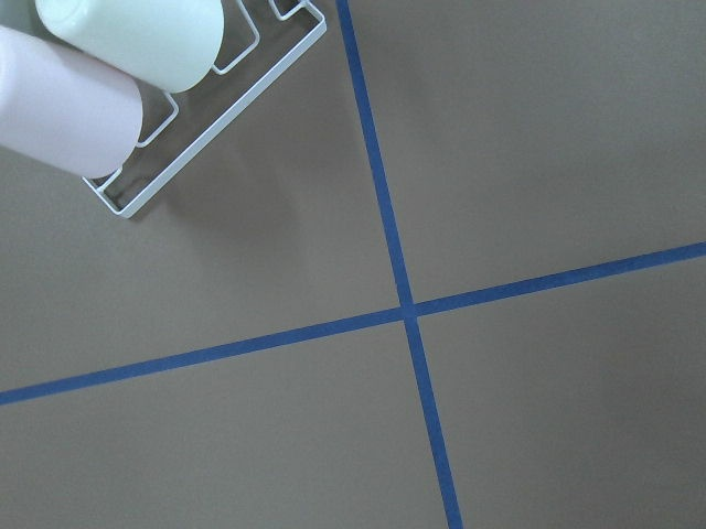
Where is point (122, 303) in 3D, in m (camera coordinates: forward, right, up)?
(0.406, -0.183, -0.029)

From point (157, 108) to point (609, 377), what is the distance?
0.406 meters

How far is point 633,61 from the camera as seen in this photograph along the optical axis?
0.393m

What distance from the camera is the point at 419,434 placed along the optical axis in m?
0.370

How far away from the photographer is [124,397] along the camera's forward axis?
396mm

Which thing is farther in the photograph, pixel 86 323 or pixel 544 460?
pixel 86 323

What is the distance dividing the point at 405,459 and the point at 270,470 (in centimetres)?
9.9

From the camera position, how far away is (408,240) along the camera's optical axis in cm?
39.1

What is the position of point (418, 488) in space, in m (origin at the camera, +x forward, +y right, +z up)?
(0.365, 0.046, -0.158)

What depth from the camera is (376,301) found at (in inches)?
15.22

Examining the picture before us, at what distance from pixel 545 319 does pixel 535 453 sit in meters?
0.095

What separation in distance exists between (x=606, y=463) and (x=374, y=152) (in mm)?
281

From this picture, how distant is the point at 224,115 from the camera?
408mm

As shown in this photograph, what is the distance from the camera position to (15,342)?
0.411m

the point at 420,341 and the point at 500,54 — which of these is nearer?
the point at 420,341

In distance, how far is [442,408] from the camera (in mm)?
371

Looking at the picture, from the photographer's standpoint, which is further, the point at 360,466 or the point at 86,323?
the point at 86,323

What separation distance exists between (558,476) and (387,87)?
0.316m

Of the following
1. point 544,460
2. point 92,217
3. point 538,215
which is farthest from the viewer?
point 92,217

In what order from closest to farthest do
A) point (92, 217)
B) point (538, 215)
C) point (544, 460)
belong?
point (544, 460), point (538, 215), point (92, 217)

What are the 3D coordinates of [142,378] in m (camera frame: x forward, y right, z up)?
(0.396, -0.163, -0.086)

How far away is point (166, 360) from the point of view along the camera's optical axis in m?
0.396
